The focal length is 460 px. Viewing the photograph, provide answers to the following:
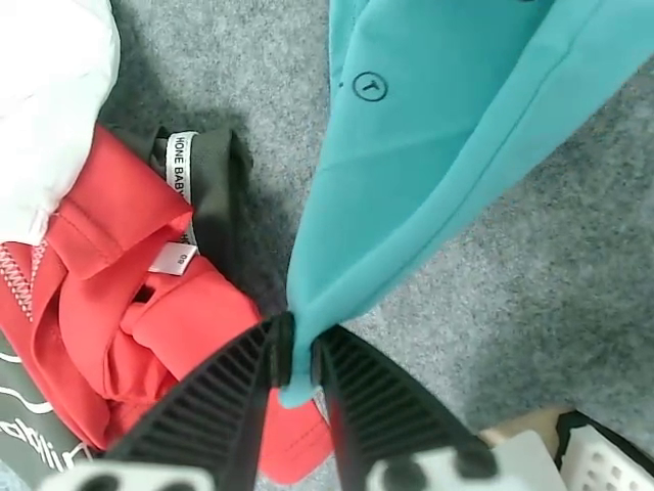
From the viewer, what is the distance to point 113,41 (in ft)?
0.589

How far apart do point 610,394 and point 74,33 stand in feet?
0.863

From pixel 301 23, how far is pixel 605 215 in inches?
5.80

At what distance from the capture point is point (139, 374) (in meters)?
0.162

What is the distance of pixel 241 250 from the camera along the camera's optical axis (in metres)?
0.214

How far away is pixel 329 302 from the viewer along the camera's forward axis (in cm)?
13.1

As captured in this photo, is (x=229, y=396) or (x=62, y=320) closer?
(x=229, y=396)

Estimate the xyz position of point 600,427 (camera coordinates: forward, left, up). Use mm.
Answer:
(198, -120, -79)

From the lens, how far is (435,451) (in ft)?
0.267

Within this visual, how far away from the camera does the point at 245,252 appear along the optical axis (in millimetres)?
214

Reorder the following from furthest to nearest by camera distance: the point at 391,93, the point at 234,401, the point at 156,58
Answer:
the point at 156,58, the point at 391,93, the point at 234,401

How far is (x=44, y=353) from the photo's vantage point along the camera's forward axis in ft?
0.499

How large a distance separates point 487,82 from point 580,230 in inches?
3.56

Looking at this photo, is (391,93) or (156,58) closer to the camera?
(391,93)

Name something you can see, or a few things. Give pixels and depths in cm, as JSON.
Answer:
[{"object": "red shirt", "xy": [113, 308], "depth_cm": 15.1}, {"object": "white shirt", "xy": [46, 92], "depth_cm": 16.3}, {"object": "dark garment", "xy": [220, 195], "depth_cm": 17.9}]

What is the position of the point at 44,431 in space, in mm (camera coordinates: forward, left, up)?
(162, 95, -66)

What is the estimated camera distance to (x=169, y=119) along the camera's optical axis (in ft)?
0.660
